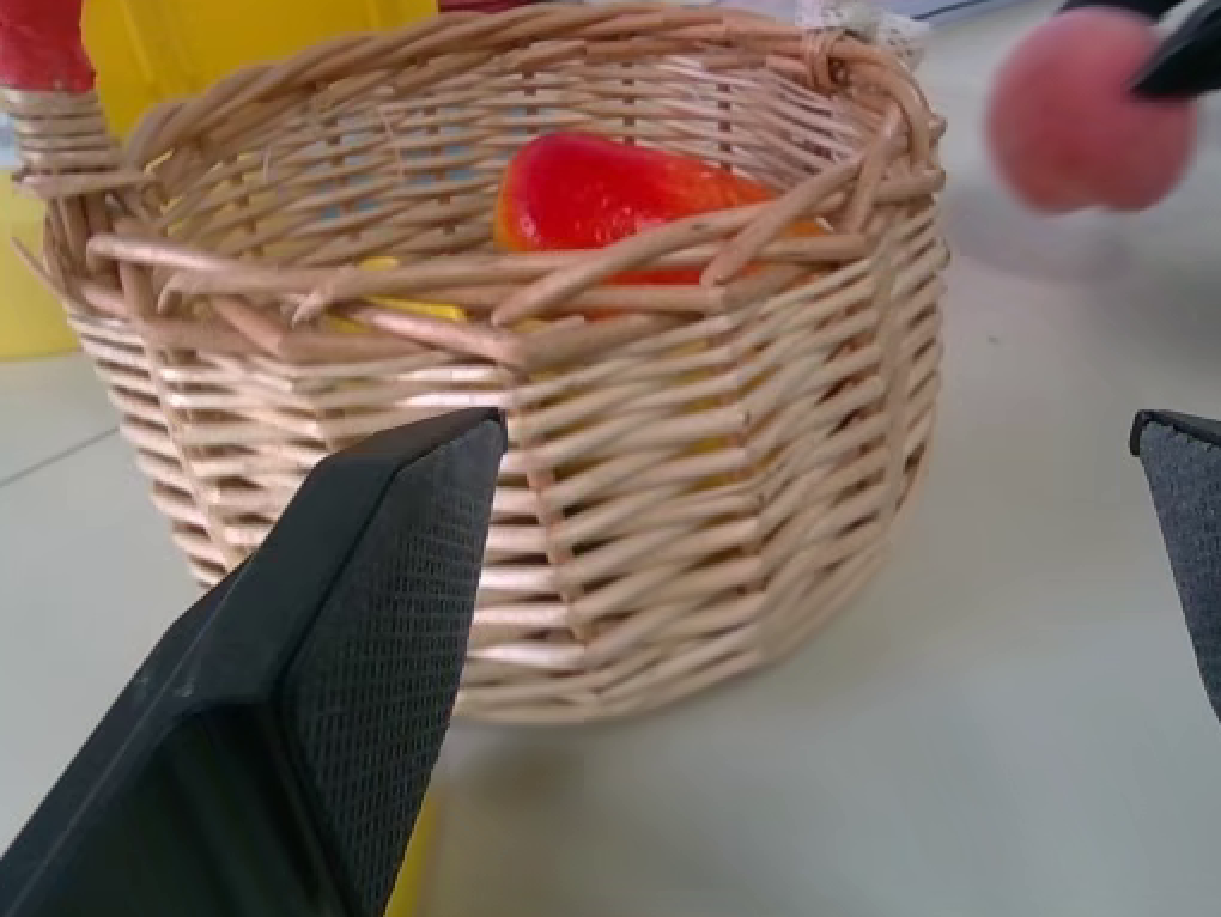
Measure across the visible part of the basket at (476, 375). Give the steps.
True size ≈ 16.9 cm
Edge pixels: (125, 432), (939, 301)
Apparent size = √((939 - 125)² + (432 - 301)²) = 824 px
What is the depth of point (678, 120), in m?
0.304
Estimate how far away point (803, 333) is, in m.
0.174
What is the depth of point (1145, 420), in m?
0.102
